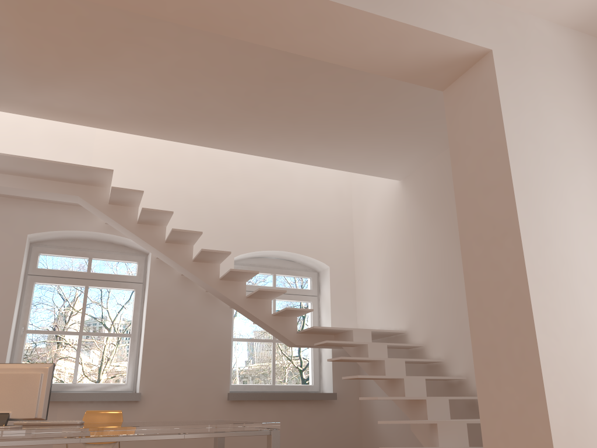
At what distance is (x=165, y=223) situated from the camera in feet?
17.6

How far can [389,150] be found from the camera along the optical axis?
5424mm

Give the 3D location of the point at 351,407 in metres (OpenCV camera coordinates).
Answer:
(0.65, 2.26, 6.37)

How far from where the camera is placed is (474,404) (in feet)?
15.1

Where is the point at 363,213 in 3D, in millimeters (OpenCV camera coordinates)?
(874, -137, 6948)

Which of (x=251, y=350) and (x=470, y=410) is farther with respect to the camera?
(x=251, y=350)

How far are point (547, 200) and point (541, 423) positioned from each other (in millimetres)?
1246

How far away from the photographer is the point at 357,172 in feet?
19.5

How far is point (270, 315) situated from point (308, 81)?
259cm

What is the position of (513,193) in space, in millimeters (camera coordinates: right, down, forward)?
(1228, -174, 2947)

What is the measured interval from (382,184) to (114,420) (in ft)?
13.2

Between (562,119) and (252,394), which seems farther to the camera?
(252,394)

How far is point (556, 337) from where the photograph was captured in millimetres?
2732

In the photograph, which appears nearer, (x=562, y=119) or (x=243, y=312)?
(x=562, y=119)

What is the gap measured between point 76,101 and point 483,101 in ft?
11.0

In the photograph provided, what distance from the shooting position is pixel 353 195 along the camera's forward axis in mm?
7303

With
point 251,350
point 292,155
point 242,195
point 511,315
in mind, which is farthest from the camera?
point 251,350

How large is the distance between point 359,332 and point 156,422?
7.29 ft

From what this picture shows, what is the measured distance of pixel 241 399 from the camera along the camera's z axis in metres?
5.81

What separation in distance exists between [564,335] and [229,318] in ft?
13.4

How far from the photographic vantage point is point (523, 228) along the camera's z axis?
2.89 m

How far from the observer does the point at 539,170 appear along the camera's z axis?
3.08 meters

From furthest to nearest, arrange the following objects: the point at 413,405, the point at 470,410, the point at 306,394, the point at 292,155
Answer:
the point at 306,394 > the point at 292,155 > the point at 470,410 > the point at 413,405
